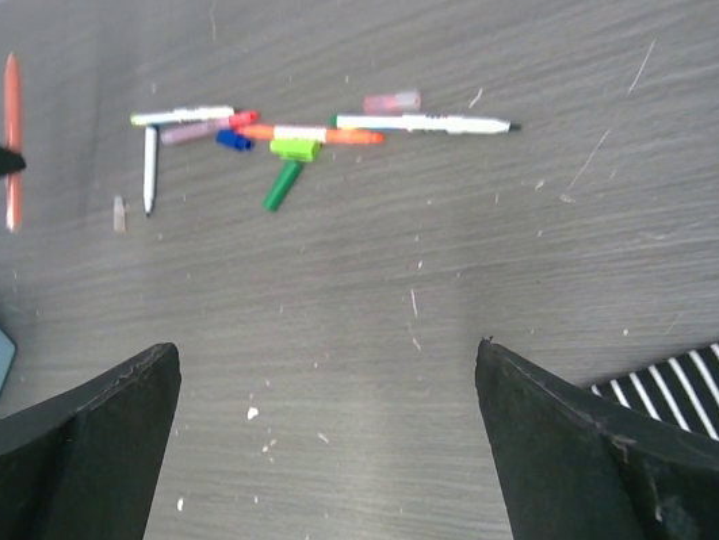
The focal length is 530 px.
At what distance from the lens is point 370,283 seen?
0.36 metres

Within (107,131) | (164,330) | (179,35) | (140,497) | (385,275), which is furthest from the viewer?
(107,131)

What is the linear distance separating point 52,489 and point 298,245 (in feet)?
1.05

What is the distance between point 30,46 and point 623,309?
69.7cm

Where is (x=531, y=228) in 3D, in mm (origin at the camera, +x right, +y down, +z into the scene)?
(101, -24, 320)

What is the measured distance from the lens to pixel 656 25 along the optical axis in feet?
1.00

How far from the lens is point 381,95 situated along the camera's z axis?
0.38 m

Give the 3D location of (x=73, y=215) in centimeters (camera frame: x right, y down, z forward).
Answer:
(-29.7, -5.6, 53.6)

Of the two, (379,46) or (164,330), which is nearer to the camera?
(379,46)

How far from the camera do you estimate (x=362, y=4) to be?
40.0cm

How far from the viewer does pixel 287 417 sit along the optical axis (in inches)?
15.01

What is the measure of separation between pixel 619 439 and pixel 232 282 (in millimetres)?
371

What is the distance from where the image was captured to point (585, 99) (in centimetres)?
31.6

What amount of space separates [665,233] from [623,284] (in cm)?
3.3

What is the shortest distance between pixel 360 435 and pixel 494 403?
23.5 cm

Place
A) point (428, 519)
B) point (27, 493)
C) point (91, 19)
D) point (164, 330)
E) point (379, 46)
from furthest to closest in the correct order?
point (91, 19) > point (164, 330) > point (379, 46) > point (428, 519) > point (27, 493)

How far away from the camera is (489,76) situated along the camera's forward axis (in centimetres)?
34.5

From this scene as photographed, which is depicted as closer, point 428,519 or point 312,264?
point 428,519

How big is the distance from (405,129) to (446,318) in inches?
5.17

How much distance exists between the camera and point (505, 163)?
1.092ft

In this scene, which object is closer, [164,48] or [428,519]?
[428,519]

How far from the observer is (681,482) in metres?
0.06

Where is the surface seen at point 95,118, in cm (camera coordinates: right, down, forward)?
(-27.4, -15.8, 54.0)
